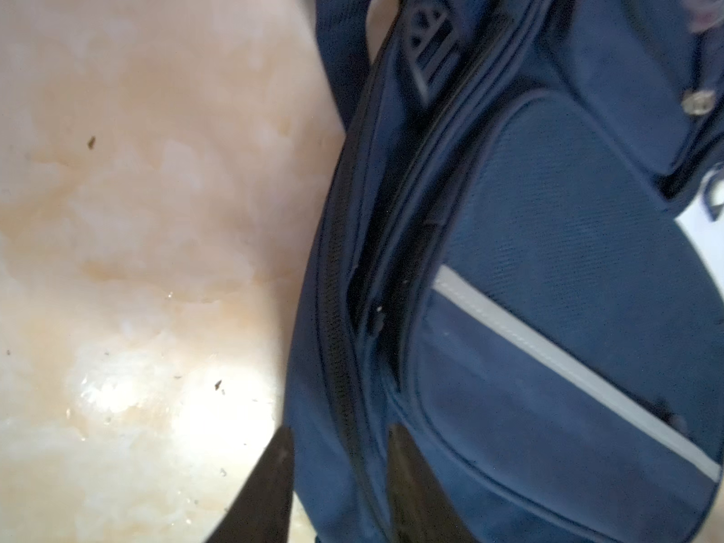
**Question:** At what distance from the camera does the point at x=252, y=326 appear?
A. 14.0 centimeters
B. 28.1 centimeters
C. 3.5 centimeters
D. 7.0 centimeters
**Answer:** A

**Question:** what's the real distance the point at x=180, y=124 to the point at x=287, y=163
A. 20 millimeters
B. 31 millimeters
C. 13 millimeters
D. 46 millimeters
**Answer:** D

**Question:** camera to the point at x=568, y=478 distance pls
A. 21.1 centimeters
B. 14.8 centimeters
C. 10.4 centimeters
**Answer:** B

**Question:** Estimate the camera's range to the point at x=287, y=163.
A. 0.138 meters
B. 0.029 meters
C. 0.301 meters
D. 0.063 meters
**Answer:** A

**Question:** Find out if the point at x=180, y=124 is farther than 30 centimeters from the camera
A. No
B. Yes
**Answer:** A

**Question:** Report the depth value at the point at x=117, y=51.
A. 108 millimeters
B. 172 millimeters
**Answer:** A

